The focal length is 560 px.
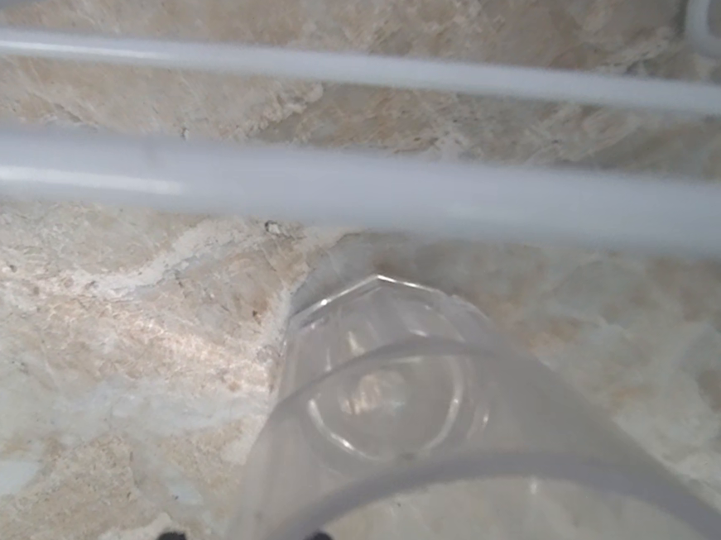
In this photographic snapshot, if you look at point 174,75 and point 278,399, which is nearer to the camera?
point 174,75

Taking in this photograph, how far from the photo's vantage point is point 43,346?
153 millimetres

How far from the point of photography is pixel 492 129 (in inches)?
5.94

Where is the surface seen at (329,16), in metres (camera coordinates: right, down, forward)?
(-0.009, -0.059, 0.137)

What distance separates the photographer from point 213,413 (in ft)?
0.545

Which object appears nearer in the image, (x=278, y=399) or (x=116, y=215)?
(x=116, y=215)

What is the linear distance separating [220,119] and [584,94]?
9.1 cm

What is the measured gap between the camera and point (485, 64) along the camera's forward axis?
0.477 ft

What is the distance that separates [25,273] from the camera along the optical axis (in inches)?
5.72

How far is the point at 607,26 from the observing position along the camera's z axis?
147 millimetres

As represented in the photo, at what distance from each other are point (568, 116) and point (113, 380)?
0.143 m

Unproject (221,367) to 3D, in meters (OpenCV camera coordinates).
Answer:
(-0.042, 0.027, 0.162)

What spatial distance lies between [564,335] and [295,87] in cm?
9.9

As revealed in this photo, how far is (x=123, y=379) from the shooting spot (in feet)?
0.522

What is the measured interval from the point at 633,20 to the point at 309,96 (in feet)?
0.258

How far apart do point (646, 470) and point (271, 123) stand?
0.464ft

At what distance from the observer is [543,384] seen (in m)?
0.172

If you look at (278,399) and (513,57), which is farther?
(278,399)

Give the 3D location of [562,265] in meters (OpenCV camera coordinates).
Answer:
(0.052, -0.001, 0.165)

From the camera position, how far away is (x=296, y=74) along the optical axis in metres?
0.140

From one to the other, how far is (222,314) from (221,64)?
0.065 m
